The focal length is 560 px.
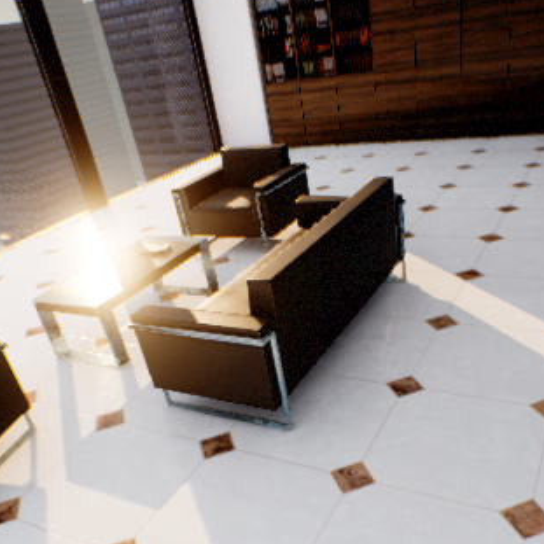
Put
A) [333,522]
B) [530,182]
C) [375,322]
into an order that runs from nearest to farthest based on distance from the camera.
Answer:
[333,522], [375,322], [530,182]

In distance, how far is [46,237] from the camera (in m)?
7.06

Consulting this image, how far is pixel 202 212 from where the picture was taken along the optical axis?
5357mm

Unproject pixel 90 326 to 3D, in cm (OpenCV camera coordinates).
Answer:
(-140, 46, 442)

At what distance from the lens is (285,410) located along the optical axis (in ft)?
8.97

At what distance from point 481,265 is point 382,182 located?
1.12 meters

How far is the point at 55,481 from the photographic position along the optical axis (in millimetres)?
2720

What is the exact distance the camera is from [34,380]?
376cm

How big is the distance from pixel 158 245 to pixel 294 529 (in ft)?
8.82

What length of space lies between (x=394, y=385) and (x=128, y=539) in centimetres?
157

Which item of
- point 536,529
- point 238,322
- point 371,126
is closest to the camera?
point 536,529

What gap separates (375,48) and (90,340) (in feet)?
20.1

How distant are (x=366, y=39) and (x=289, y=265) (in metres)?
6.67

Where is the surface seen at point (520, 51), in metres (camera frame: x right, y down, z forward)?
(3.13, -2.66, 7.50)

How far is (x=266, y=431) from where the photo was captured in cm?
281

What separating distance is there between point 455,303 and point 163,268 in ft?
6.68

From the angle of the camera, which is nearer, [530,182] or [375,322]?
[375,322]

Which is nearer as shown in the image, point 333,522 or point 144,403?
point 333,522

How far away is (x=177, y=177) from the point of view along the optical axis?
8.96m

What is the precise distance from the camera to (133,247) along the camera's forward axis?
14.9 ft

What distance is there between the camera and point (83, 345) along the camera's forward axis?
13.5 ft

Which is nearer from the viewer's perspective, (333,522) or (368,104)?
(333,522)

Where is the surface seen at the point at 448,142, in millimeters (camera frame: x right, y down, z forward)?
(2487, -1719, 8186)
